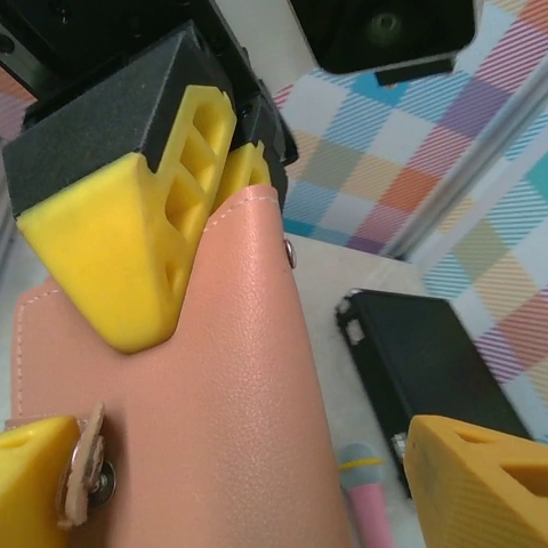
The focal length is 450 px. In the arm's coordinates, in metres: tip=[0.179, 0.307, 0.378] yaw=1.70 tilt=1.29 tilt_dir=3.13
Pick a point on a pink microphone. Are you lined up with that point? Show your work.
Pink microphone: pixel (360, 467)
Spot straight below the gripper: (246, 444)
Gap right in the image: about 0.285 m
Gap up in the image: about 0.161 m (measured parallel to the ground, though from here the point appears below the landing spot)
Image right, in the arm's axes = (cos(yaw), sin(yaw)) = (cos(1.70), sin(1.70)) = (-0.129, 0.992)
Image up, in the arm's axes = (-sin(yaw), cos(yaw)) = (-0.992, -0.129)
Move = gap right * image right + gap up * image up = 0.285 * (-0.129, 0.992) + 0.161 * (-0.992, -0.129) = (-0.196, 0.262) m
Target = tip + move = (0.179, 0.307) + (-0.196, 0.262) = (-0.017, 0.569) m
Distance to move = sqrt((-0.196)^2 + 0.262^2) = 0.327 m
Lined up (within 0.02 m)? 0.327 >= 0.02, so no
